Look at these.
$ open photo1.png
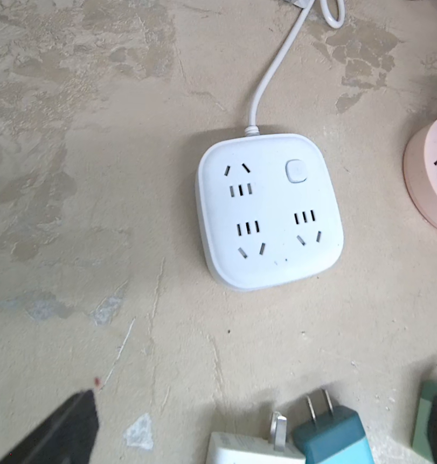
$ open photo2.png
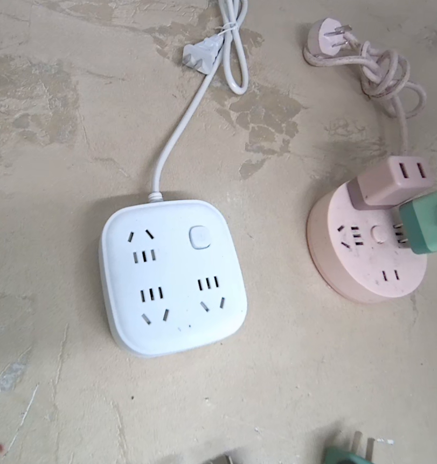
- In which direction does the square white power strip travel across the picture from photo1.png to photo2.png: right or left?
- left
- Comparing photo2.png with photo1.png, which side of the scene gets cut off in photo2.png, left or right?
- left
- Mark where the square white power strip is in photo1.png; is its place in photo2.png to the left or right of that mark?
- left
